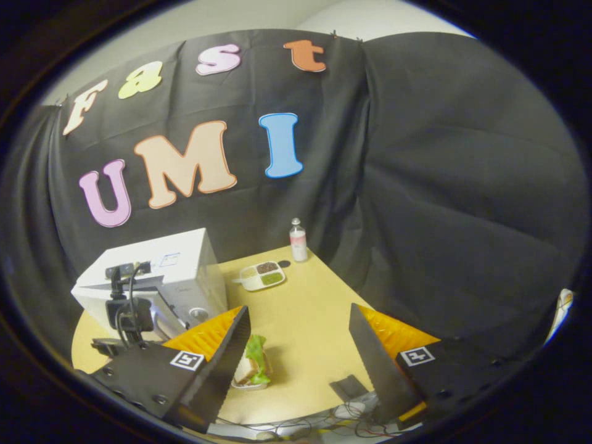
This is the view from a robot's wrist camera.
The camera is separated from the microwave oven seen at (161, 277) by 32.9cm.
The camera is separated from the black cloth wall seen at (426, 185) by 61.0cm.
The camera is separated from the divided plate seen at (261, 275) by 67.9cm.
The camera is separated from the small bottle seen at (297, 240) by 71.2cm.
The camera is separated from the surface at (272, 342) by 40.0cm.
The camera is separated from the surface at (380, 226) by 89.0cm.
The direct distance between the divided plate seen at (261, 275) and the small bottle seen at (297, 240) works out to 19.7cm.
